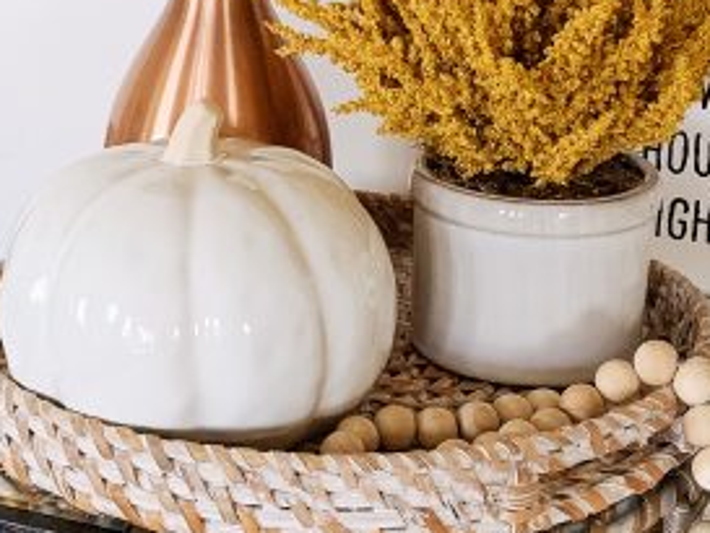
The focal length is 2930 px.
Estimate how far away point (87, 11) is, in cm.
201.0
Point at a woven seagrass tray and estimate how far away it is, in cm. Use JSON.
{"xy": [334, 482], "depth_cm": 146.6}
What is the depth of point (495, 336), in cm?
160.7
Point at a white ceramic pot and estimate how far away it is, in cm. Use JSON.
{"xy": [529, 279], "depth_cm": 158.8}
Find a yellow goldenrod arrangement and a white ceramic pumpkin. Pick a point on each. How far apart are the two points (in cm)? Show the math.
Yellow goldenrod arrangement: at (531, 9), depth: about 155.0 cm
White ceramic pumpkin: at (201, 287), depth: about 147.9 cm
Gap in the image plane: about 22.7 cm
Depth gap = 155.0 - 147.9 = 7.1 cm
Straight-line distance = sqrt(gap in the image plane^2 + depth gap^2) = sqrt(22.7^2 + 7.1^2) = 23.8 cm
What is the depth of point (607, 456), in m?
1.516
